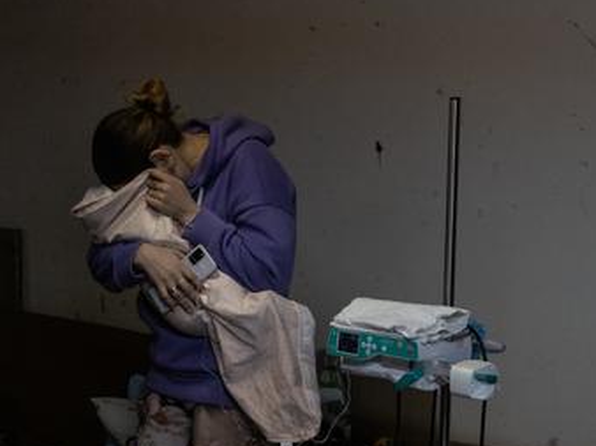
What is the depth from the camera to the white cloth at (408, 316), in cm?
166.7
